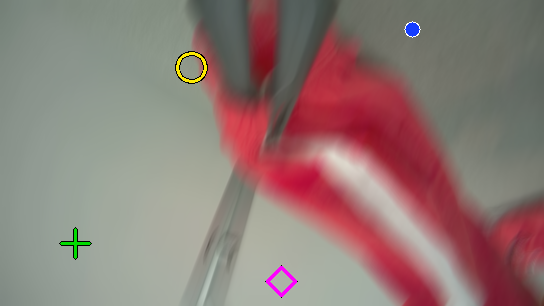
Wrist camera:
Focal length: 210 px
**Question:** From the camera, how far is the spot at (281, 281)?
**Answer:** About 466 millimeters from the camera.

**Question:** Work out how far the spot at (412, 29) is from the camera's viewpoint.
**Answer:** Depth: 162 millimeters.

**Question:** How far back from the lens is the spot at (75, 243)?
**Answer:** About 315 millimeters.

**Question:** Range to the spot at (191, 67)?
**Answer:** It's roughly 258 millimeters from the lens.

